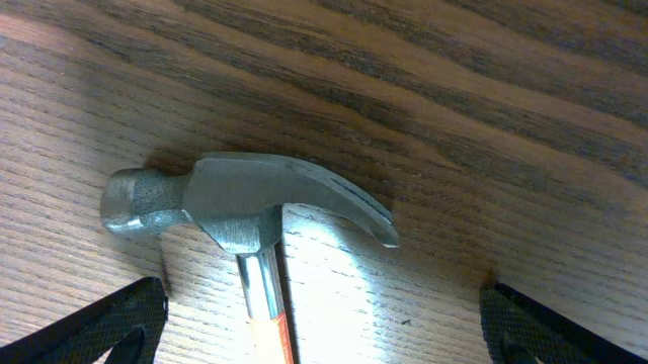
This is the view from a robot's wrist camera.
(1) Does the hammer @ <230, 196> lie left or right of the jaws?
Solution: Left.
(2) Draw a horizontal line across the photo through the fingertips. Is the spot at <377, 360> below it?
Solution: Yes.
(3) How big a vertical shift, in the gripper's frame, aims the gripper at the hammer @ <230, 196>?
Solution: 0.036 m up.
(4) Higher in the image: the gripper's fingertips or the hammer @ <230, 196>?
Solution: The hammer @ <230, 196>.
